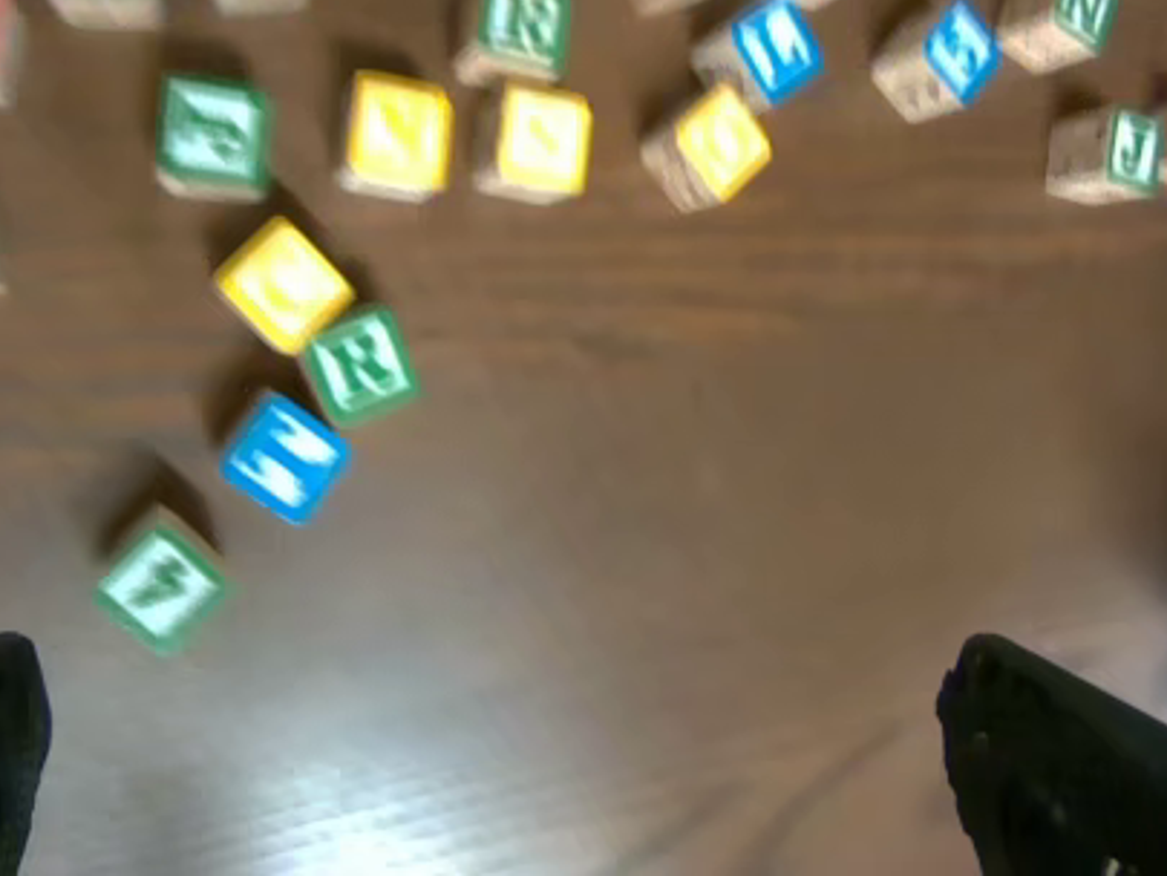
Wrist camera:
Q1. What's the depth to the yellow-edged wooden cube at (399, 136)?
A. 64.1 cm
B. 137.0 cm
C. 292.8 cm
D. 30.0 cm
A1. D

Q2. Can the hand, opened 2 cm, get around the yellow cube at (283, 286)?
A. Yes
B. No
A2. B

Q3. Can you estimate how wide the yellow-edged wooden cube at (399, 136) actually is?
A. 3.3 cm
B. 1.7 cm
A3. A

Q4. Please tell me the depth of the yellow cube at (283, 286) as seen from the camera.
A. 9.9 cm
B. 17.0 cm
C. 5.8 cm
D. 29.0 cm
A4. D

